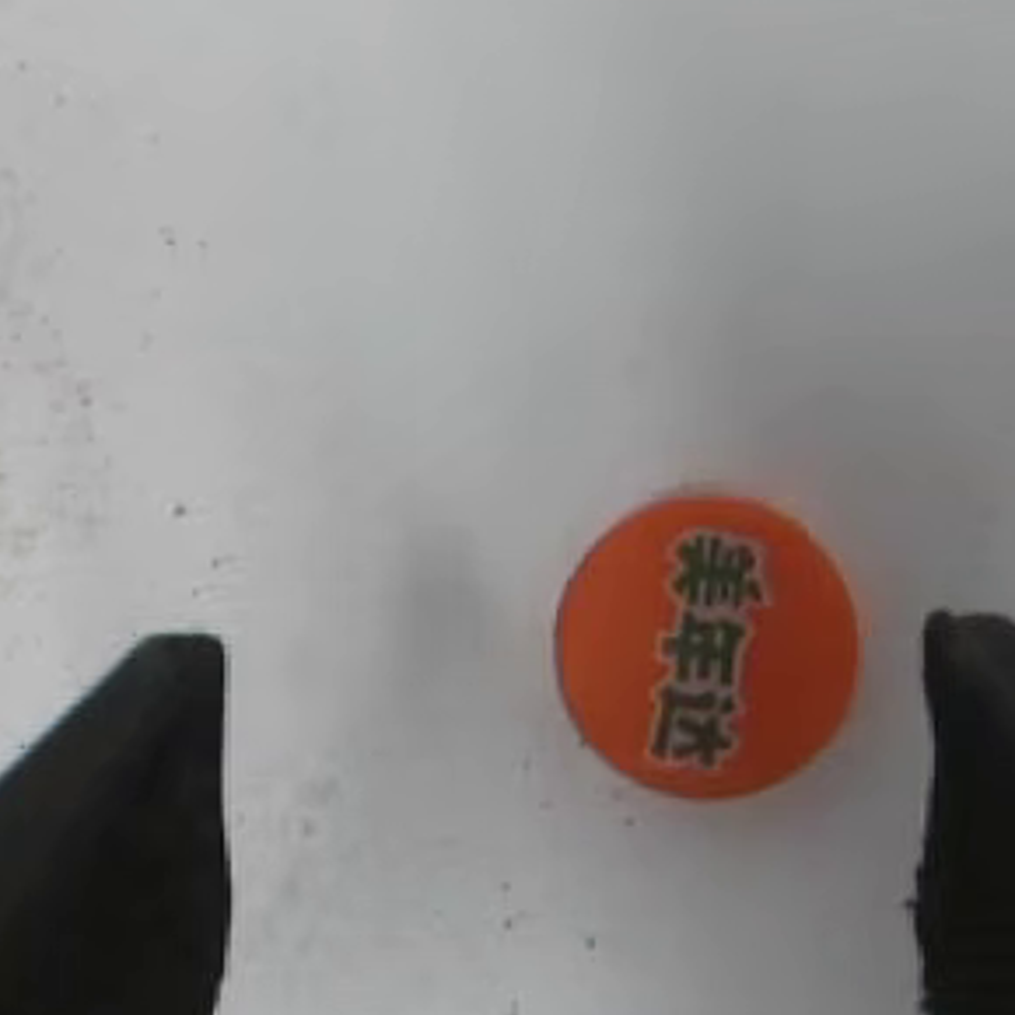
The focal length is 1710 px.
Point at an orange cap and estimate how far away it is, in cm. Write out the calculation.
Location: (705, 635)
Endpoints: (707, 495), (707, 796)
Size in pixels = 796 − 495 = 301 px
Physical size ≈ 2.7 cm
Distance from the camera = focal length × physical size / size in pixels = 1710 × 2.7 / 301 = 15.3 cm
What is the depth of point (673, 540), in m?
0.158
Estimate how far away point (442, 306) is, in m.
0.173
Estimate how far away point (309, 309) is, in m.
0.175
